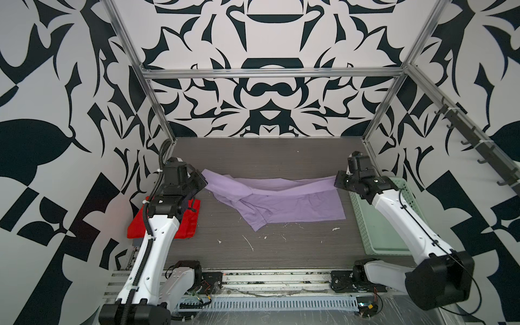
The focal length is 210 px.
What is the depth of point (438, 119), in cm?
77.9
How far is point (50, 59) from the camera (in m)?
0.547
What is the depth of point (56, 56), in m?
0.566
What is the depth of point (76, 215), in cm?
62.7
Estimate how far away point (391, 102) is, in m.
1.053
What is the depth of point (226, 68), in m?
0.956
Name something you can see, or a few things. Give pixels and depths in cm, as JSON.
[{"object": "aluminium frame crossbar", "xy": [274, 72], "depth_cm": 91.4}]
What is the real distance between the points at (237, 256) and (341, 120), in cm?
90.6
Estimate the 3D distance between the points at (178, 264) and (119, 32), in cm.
89.7
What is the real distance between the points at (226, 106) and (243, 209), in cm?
55.3
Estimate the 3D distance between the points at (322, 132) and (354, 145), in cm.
20.7
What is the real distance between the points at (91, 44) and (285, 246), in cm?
101.5
